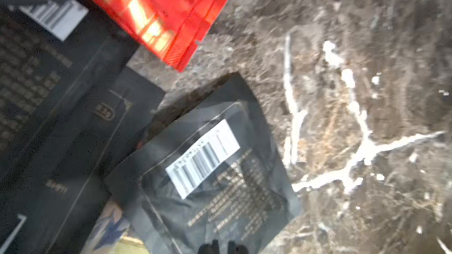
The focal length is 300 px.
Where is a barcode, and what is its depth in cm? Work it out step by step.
Position in the image: (217, 145)
Edge pixels: (173, 184), (232, 132)
Size in pixels = √((232 - 173)² + (184 - 132)²) = 79 px
Actual size ≈ 3.5 cm
Distance = focal length · actual size / size in pixels = 300 · 3.5 / 79 = 13.3 cm
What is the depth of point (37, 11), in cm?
10.0
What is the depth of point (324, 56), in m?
0.180
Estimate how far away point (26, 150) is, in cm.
9.4
